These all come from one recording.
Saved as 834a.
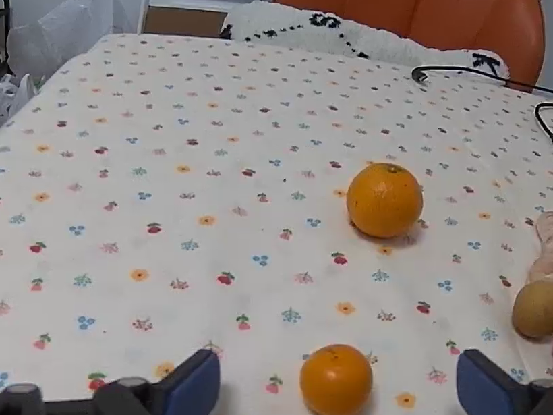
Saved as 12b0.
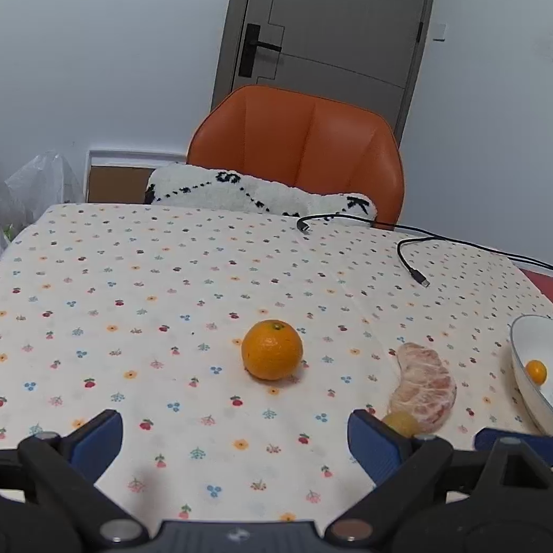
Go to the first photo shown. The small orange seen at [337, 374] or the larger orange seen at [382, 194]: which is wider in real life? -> larger orange
